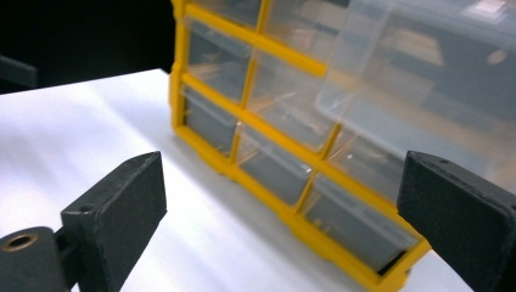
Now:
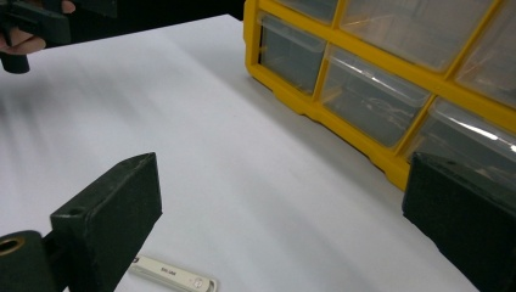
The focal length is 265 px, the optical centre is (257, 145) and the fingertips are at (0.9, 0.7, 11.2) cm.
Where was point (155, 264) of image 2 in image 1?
out of view
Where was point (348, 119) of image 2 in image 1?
[259, 181]
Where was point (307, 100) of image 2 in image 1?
[225, 162]
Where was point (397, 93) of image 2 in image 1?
[290, 166]
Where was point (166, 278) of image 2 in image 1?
out of view
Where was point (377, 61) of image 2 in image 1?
[275, 140]
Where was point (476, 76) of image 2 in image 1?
[339, 159]
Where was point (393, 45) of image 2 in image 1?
[286, 128]
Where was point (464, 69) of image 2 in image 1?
[332, 153]
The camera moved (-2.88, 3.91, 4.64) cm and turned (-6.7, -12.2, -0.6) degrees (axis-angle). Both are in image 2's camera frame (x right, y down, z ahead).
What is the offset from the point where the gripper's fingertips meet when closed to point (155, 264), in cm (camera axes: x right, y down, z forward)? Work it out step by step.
In image 1: out of view, so can't triangulate
Depth ≈ 20.7 cm
Right of the camera = (x - centre x) · depth / focal length = (155 - 257) · 20.7 / 265 = -8.0 cm
Down from the camera = (y - centre y) · depth / focal length = (264 - 145) · 20.7 / 265 = 9.3 cm
From the fingertips = (right, down, depth) - fingertips = (-8.0, 9.3, 20.7) - (0.9, 0.7, 11.2) = (-8.9, 8.6, 9.5) cm
If I closed now, would that point be between the fingertips? no
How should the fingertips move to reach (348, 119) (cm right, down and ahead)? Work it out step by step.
In image 1: (259, 181)
Lens distortion: small
With the camera's turn undone = (259, 181) rotated by (6.7, 12.2, 0.6) degrees = (316, 150)
Parallax in x = 316 - 348 = -32 px
Pixels from centre = 316 - 257 = 59 px
Depth = (focal length · move right - pixels from centre · move ahead) / parallax = (265 · (-2.88) - 59 · 4.64) / (-32) = (-763.2 - 273.76) / (-32) = -1036.96 / (-32) = 32.4 cm
Right of the camera = (x - centre x) · depth / focal length = (348 - 257) · 32.4 / 265 = 11.1 cm
Down from the camera = (y - centre y) · depth / focal length = (119 - 145) · 32.4 / 265 = -3.2 cm
From the fingertips = (right, down, depth) - fingertips = (11.1, -3.2, 32.4) - (0.9, 0.7, 11.2) = (10.2, -3.9, 21.2) cm
If I closed now, would that point be between the fingertips? no
